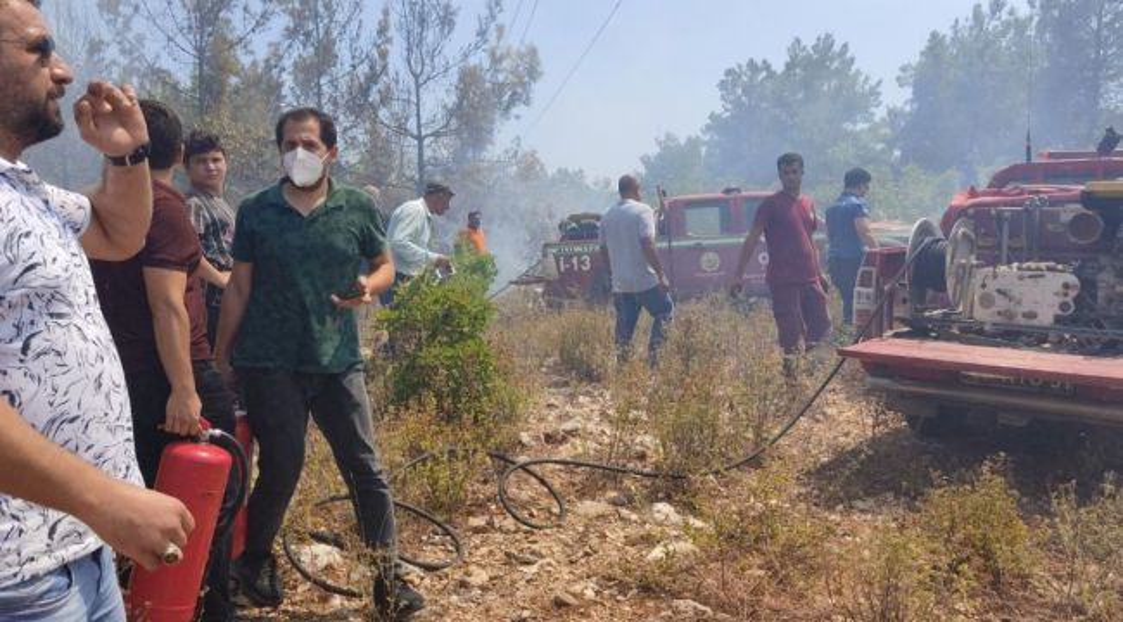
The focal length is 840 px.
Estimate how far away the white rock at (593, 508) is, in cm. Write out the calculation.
Endpoints: (573, 508), (614, 511)
Physical span ≈ 20.3 cm
Span in the image = √((614 − 573)² + (511 − 508)²) = 41 px
Distance from the camera = focal length × physical span / span in the image = 840 × 20.3 / 41 = 415.9 cm
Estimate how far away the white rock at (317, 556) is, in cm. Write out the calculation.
Endpoints: (299, 559), (342, 555)
Physical span ≈ 17.8 cm
Span in the image = √((342 − 299)² + (559 − 555)²) = 43 px
Distance from the camera = focal length × physical span / span in the image = 840 × 17.8 / 43 = 347.7 cm
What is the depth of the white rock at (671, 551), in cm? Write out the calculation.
Endpoints: (645, 558), (697, 548)
Physical span ≈ 22.7 cm
Span in the image = √((697 − 645)² + (558 − 548)²) = 53 px
Distance from the camera = focal length × physical span / span in the image = 840 × 22.7 / 53 = 359.8 cm
